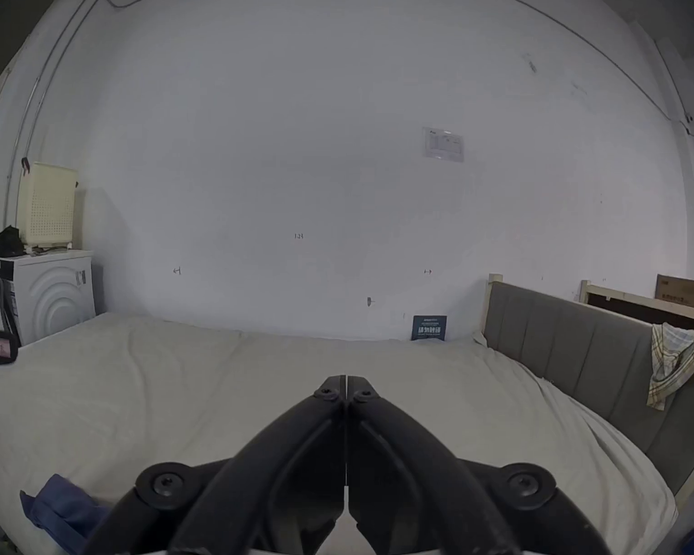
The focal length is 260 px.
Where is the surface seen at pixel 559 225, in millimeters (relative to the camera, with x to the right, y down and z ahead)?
(1279, -302, 1189)

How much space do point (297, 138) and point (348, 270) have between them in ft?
2.206

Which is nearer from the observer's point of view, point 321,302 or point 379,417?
point 379,417

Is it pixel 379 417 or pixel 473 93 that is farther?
pixel 473 93

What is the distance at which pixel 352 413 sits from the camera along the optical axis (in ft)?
0.292

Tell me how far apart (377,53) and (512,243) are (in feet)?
4.123

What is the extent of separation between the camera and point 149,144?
1.042m

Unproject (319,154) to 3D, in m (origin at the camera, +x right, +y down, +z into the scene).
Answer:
(-0.128, -0.568, 1.104)

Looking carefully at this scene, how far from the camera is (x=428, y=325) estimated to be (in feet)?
4.015

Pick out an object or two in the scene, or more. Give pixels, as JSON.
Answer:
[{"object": "cloth", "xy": [684, 360]}]

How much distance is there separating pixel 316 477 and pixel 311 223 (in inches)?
44.37

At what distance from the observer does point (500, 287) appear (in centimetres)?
104.7

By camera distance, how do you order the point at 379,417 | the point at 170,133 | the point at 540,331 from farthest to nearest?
the point at 170,133
the point at 540,331
the point at 379,417

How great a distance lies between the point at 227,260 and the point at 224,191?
33.4cm

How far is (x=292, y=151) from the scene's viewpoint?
109.6 centimetres

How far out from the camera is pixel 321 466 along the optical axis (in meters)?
0.073

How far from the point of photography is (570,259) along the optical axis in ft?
3.992

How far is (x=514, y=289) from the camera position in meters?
0.934
